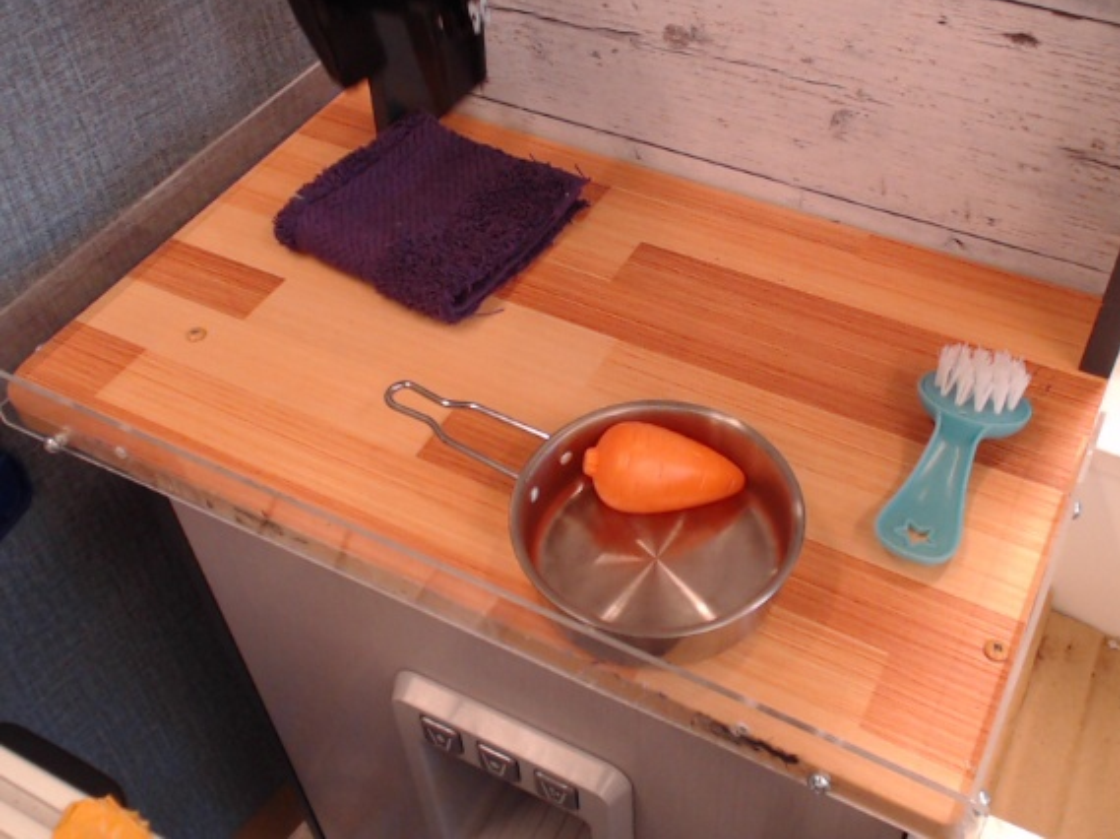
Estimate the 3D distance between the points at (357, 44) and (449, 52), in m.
0.07
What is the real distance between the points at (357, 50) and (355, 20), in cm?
1.2
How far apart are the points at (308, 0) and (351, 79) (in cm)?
4.0
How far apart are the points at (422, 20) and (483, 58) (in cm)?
3.8
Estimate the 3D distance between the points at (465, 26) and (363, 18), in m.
0.08
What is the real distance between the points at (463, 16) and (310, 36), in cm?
8.4
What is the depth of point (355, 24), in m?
0.50
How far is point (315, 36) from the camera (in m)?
0.49
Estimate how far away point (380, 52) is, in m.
0.52
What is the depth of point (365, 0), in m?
0.47
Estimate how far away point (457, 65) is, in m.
0.47
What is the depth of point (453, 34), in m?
0.45
